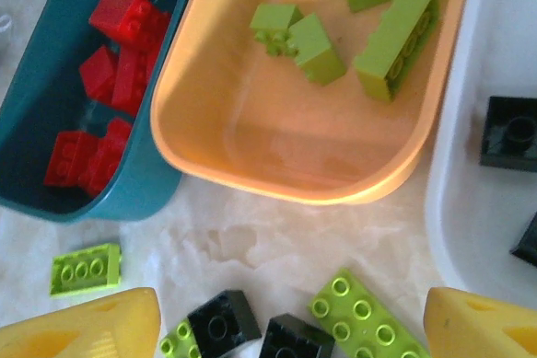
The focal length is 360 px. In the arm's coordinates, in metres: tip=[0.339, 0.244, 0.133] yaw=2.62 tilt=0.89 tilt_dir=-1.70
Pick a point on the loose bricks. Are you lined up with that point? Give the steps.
Loose bricks: at (368, 322)
Where the gripper would land, going straight down: (381, 303)
Offset right in the picture ≈ -0.007 m
Offset up in the picture ≈ -0.010 m
Picture right, in the arm's axes = (cos(yaw), sin(yaw)) = (cos(2.62), sin(2.62)) = (-0.867, 0.498)
Picture up, in the arm's axes = (-sin(yaw), cos(yaw)) = (-0.498, -0.867)
Move = offset right · picture right + offset up · picture up = -0.007 · (-0.867, 0.498) + (-0.010) · (-0.498, -0.867) = (0.011, 0.005) m
Goal = tip + move = (0.339, 0.244) + (0.011, 0.005) = (0.350, 0.249) m
Distance to move = √(0.011² + 0.005²) = 0.012 m
Lined up (within 0.02 m)? 0.012 < 0.02, so yes
